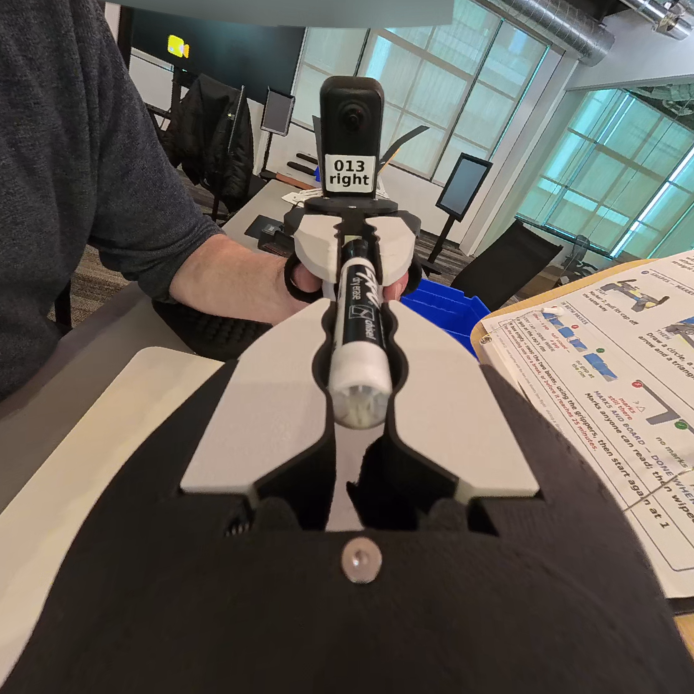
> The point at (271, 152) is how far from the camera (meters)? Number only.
4.427
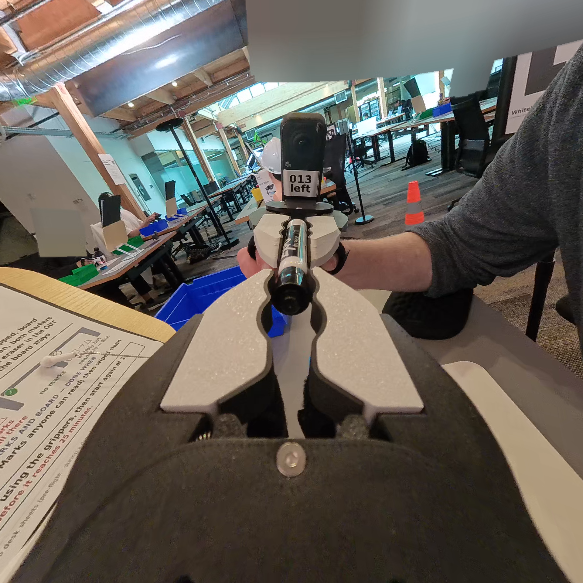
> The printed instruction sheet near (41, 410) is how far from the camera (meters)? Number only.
0.197
